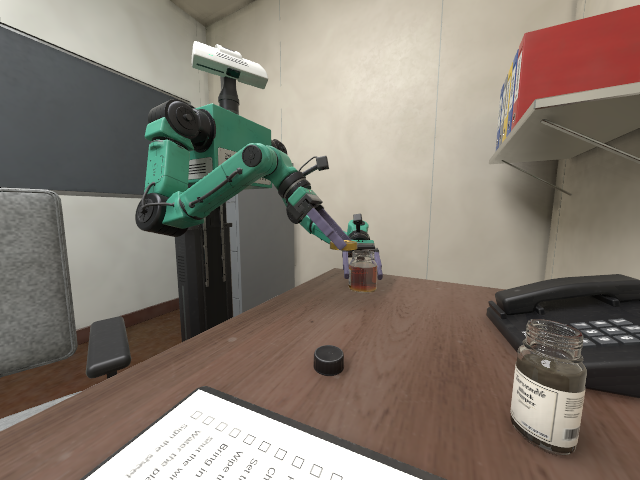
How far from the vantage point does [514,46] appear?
1.306 m

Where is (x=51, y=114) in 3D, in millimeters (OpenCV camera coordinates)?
(-1668, -780, 1500)

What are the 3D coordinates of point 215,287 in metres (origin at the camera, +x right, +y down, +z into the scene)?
(-0.398, 0.181, 0.920)

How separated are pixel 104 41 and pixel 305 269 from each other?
7.203ft

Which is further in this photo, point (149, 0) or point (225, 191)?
point (149, 0)

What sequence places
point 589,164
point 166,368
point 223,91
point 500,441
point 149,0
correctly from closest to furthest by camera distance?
1. point 500,441
2. point 166,368
3. point 223,91
4. point 589,164
5. point 149,0

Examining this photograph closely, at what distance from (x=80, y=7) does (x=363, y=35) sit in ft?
6.150

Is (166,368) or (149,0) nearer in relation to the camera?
(166,368)

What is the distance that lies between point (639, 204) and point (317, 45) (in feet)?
6.616

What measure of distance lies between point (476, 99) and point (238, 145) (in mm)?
1440

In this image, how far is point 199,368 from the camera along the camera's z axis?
303mm

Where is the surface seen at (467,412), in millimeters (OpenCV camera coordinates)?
(145, 170, 238)

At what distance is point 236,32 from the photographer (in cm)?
218.4

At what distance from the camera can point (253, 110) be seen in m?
2.185

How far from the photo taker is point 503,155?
1.080m

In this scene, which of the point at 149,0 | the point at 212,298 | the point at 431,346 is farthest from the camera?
the point at 149,0

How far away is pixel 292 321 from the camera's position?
432 millimetres

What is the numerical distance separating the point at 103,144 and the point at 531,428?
2.457 m

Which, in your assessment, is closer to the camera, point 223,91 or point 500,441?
point 500,441

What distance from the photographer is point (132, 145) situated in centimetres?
188.7

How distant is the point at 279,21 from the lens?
1.966 meters

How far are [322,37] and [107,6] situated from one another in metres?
1.525

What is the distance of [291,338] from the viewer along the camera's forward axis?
14.75 inches
